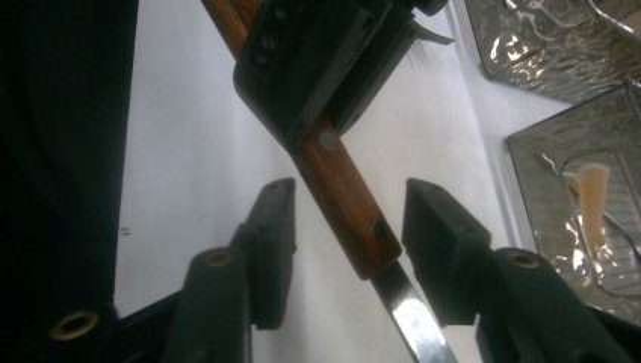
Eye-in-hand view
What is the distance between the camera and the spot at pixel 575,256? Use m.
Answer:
around 0.201 m
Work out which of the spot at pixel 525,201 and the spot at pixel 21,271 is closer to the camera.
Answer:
the spot at pixel 21,271
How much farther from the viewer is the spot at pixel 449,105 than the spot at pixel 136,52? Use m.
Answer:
around 0.094 m
